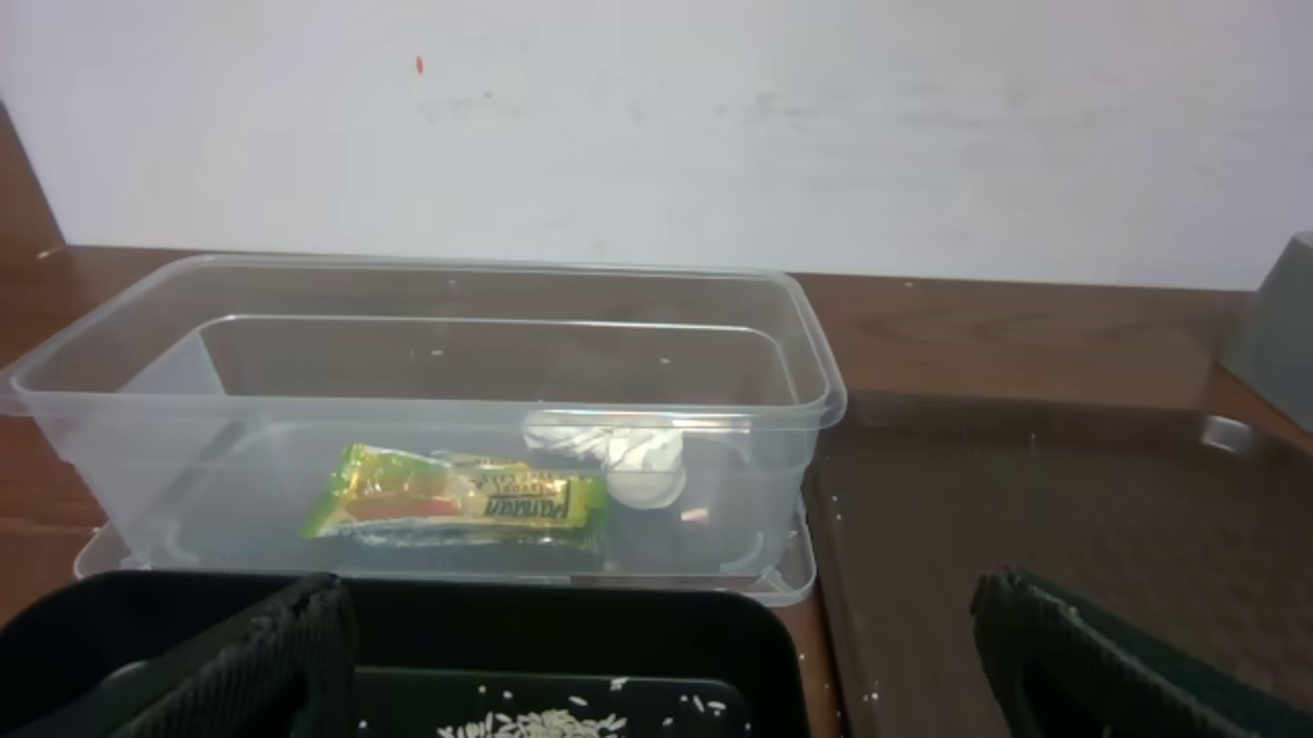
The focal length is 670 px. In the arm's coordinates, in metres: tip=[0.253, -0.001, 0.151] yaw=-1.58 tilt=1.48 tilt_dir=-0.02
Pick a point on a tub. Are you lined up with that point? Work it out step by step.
Tub: pixel (719, 503)
Going straight down, the gripper lands: below the picture
Offset right in the picture ≈ 0.031 m
Offset up in the picture ≈ 0.141 m
Picture right, in the arm's axes = (cos(yaw), sin(yaw)) = (cos(-1.58), sin(-1.58)) = (-0.009, -1.000)
Picture up, in the arm's axes = (-sin(yaw), cos(yaw)) = (1.000, -0.009)
Move = offset right × picture right + offset up × picture up = 0.031 × (-0.009, -1.000) + 0.141 × (1.000, -0.009) = (0.141, -0.032) m
Goal = tip + move = (0.253, -0.001) + (0.141, -0.032) = (0.394, -0.033) m
Length of the move = √(0.141² + (-0.032)²) = 0.145 m
Lined up (within 0.02 m)? 0.145 ≥ 0.02, so no
